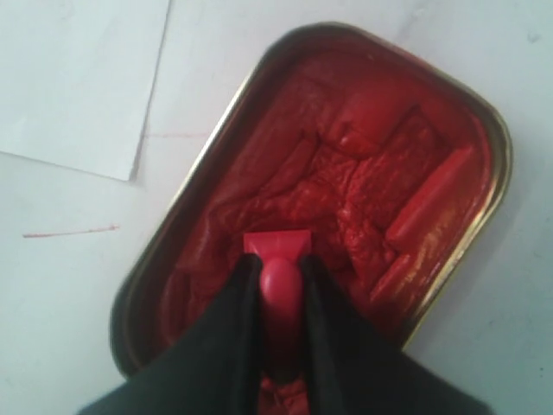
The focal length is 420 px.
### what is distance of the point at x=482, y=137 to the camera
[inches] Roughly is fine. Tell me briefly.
The point at x=482, y=137 sits about 5 inches away.

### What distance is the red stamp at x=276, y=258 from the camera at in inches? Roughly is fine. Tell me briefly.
It's roughly 4 inches from the lens.

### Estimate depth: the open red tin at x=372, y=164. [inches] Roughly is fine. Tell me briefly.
Estimated at 5 inches.

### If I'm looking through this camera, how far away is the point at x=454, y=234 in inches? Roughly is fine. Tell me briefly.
I'd say 5 inches.

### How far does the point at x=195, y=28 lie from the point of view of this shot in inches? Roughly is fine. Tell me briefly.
Its depth is about 6 inches.

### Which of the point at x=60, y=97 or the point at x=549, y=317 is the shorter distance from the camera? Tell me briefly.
Pretty sure it's the point at x=549, y=317.

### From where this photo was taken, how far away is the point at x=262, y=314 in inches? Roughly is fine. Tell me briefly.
It's about 4 inches away.

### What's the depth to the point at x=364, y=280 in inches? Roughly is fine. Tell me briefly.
5 inches or so.

